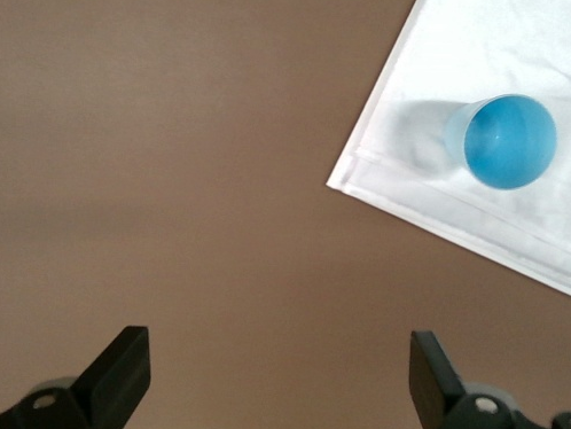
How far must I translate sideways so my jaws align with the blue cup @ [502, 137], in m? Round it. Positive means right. 0.19
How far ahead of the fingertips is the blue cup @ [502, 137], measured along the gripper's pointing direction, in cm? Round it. 26
